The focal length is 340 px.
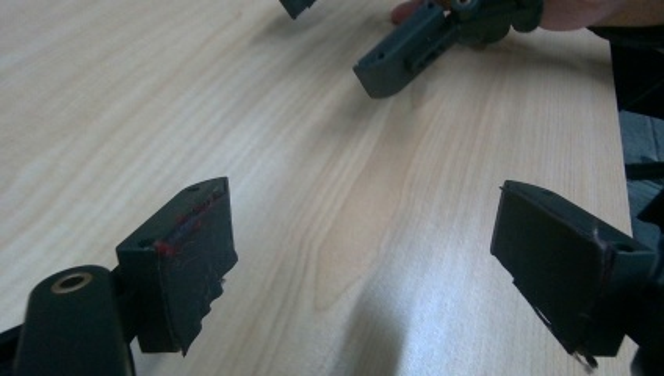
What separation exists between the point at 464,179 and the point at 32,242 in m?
0.184

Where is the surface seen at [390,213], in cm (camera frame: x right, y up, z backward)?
(2.6, -1.1, -15.3)

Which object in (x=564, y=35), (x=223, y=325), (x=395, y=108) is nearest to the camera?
(x=223, y=325)

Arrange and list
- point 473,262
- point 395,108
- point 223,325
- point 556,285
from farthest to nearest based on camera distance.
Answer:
point 395,108
point 473,262
point 223,325
point 556,285

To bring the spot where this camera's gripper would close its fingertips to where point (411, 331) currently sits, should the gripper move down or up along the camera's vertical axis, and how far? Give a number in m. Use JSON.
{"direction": "down", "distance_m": 0.045}

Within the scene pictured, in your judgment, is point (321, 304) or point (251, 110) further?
point (251, 110)

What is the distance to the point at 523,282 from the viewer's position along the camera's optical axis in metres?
0.086

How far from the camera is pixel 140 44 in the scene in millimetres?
191

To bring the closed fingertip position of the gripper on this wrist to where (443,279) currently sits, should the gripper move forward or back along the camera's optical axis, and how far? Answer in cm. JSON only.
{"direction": "forward", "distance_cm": 2.6}

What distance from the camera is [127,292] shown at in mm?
62

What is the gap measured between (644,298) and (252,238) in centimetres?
11.6

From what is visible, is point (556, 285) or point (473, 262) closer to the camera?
point (556, 285)

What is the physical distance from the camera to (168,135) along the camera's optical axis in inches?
6.23

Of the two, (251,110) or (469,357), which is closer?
(469,357)

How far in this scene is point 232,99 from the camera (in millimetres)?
178

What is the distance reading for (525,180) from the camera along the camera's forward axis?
0.587ft

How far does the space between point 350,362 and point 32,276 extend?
0.369ft

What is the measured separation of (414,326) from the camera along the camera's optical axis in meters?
0.126

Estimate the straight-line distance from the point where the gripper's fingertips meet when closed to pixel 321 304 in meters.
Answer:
0.040

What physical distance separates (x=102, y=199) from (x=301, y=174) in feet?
0.268

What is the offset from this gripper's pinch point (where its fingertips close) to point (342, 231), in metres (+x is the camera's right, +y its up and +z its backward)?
(-0.005, -0.011, -0.031)

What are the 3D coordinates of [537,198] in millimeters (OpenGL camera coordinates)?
(51, -2, -83)

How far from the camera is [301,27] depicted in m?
0.228

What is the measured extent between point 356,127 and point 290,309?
0.100 metres

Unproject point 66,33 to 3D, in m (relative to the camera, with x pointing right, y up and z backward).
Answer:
(-0.146, 0.085, -0.186)

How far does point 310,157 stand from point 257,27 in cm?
11.1

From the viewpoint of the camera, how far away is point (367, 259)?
0.456ft
